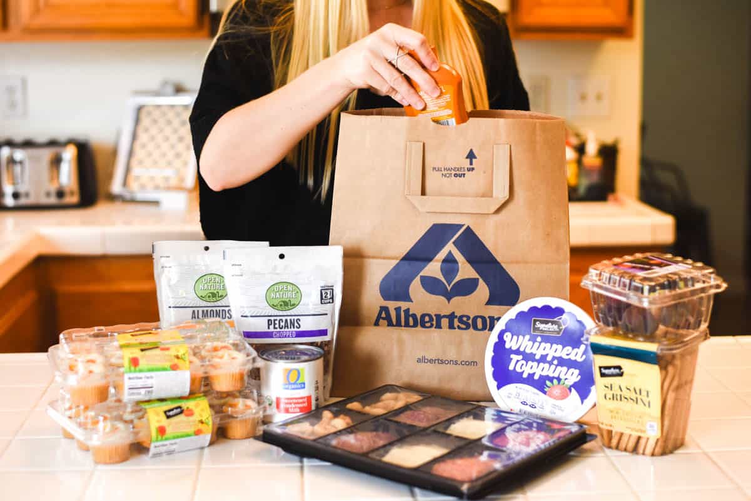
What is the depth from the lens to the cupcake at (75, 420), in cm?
87.8
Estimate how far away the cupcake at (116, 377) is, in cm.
86.9
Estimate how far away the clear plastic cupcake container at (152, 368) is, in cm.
88.8
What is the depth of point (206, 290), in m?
1.040
